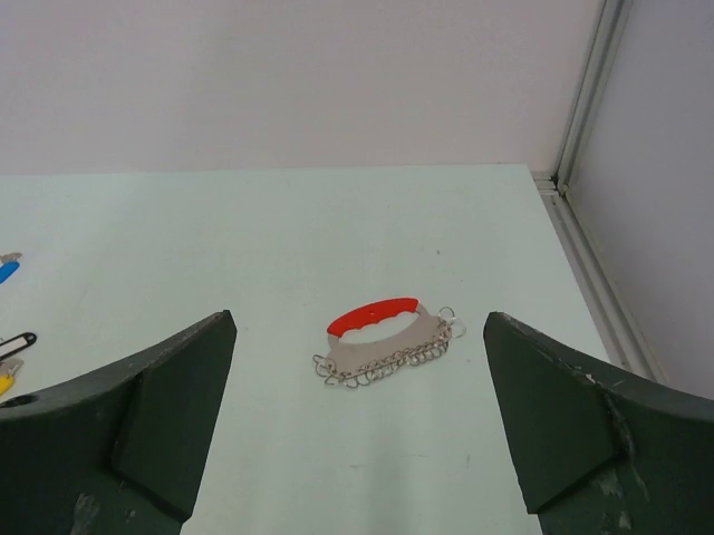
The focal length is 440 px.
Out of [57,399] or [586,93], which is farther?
[586,93]

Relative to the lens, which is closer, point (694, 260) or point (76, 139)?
point (694, 260)

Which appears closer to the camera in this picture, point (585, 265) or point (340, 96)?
point (585, 265)

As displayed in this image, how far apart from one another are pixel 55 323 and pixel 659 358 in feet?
2.37

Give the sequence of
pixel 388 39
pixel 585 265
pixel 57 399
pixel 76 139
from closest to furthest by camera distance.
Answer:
pixel 57 399, pixel 585 265, pixel 388 39, pixel 76 139

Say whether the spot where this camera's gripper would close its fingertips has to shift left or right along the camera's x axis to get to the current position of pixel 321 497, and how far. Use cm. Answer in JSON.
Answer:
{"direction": "left", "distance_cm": 3.4}

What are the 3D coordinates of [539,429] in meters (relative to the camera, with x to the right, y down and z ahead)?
(0.043, 0.038, 0.104)

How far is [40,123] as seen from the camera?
29.88 inches

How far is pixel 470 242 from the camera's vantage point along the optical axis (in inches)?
24.07

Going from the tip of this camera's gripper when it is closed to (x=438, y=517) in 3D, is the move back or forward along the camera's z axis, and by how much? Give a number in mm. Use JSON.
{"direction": "forward", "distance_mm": 217}

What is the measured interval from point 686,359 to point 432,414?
0.885 feet

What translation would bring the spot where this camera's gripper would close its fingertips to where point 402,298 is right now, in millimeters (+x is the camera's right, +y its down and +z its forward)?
(51, 18, 393)

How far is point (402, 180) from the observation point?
2.376ft

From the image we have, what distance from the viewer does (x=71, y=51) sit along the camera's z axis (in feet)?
2.19

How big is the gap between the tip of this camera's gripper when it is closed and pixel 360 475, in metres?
0.30

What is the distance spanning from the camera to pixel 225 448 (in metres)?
0.42

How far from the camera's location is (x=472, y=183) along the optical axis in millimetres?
710

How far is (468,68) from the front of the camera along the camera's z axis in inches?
25.54

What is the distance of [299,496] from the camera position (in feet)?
1.26

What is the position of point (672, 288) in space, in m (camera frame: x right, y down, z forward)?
(0.337, 0.020, 0.469)

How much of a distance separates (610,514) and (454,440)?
1.174ft

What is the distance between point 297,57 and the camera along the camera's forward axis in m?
0.65

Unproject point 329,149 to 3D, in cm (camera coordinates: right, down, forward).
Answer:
(-5.6, -21.0, 76.1)

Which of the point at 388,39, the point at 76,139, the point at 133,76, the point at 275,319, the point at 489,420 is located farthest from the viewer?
the point at 76,139

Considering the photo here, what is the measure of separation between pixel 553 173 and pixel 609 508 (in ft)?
2.55

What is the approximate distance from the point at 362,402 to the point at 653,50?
0.52 m

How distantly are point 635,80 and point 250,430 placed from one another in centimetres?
61.4
